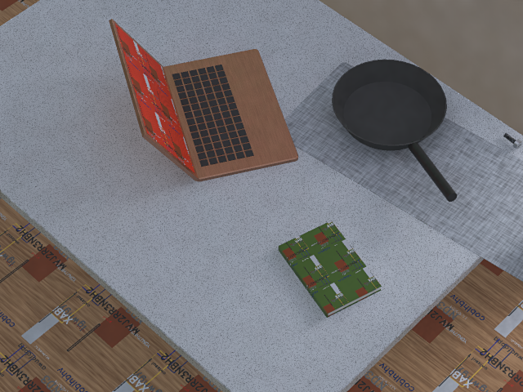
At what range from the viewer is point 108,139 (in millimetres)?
2607

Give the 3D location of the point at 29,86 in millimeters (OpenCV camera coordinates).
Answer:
(-499, -236, 2695)

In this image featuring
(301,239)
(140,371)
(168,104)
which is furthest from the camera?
(140,371)

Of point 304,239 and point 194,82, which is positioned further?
point 194,82

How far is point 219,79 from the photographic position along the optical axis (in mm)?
2694

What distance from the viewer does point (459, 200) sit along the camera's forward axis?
8.258 feet

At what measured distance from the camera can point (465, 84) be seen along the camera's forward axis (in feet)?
10.592

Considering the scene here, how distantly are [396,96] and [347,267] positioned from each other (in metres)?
0.462

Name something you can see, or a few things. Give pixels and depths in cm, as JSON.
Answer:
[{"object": "laptop", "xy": [207, 110], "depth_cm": 263.9}]

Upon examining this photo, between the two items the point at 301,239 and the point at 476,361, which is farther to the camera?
the point at 476,361

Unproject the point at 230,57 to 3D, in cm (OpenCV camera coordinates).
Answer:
(-6.7, -30.2, 273.3)

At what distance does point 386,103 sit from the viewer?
2.667 meters

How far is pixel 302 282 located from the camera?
2.389 meters

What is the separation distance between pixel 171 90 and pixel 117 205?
313mm

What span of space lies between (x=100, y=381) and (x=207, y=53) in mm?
892

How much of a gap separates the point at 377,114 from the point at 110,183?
58.0 cm

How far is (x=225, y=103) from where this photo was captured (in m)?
2.652

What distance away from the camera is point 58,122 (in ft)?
8.638
